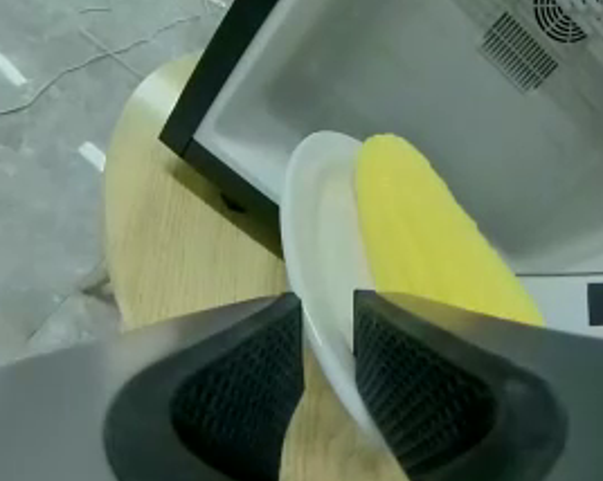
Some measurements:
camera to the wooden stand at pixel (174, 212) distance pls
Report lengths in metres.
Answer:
0.295
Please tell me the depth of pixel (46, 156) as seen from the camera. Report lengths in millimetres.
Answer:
908
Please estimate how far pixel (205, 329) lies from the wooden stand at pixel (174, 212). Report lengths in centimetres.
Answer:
23.4
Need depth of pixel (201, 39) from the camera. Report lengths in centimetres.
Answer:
173.6
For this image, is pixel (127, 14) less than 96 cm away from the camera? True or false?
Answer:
false
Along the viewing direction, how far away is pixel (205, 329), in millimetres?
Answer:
83
